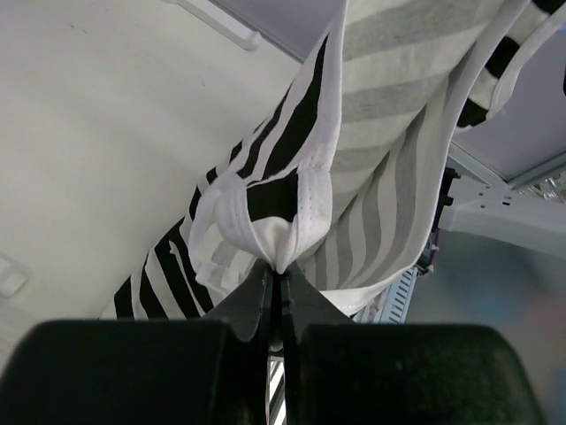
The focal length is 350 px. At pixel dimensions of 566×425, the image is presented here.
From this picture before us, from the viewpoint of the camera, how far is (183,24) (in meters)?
0.597

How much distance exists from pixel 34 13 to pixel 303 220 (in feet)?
2.008

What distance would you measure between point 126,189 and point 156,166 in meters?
0.053

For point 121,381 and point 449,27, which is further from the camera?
point 449,27

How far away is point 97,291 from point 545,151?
814 mm

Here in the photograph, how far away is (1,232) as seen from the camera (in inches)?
15.09

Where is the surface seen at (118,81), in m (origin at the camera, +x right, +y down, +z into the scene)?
(-0.246, -0.199, 0.509)

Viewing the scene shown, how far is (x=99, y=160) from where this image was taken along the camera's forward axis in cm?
45.4

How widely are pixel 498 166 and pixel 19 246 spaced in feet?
2.809

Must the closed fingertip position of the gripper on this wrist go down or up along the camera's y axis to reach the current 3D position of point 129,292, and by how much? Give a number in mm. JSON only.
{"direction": "down", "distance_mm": 65}

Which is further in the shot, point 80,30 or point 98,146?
point 80,30

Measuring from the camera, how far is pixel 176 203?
468 millimetres

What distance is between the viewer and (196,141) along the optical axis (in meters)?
0.516

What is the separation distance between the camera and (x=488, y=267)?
629 mm

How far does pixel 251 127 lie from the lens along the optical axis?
0.562 meters

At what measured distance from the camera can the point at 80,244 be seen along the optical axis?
0.407 meters

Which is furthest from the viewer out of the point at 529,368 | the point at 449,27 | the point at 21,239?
the point at 529,368

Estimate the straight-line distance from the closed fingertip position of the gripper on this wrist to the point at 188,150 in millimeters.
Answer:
399

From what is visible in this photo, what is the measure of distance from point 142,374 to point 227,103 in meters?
0.574

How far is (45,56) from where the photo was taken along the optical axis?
48.4 cm

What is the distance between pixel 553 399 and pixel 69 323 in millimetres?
768

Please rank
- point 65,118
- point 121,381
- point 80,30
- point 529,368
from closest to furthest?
point 121,381
point 65,118
point 80,30
point 529,368

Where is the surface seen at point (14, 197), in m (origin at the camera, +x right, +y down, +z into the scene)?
(-0.318, -0.021, 0.401)

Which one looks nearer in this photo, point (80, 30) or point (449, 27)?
point (449, 27)

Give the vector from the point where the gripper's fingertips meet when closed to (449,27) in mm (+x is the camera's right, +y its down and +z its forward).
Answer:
(84, -113, 21)

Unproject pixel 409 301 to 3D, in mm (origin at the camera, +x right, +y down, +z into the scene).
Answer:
(197, 135, 540)

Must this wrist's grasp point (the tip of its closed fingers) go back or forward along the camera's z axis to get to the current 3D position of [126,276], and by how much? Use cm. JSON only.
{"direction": "forward", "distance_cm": 26.2}
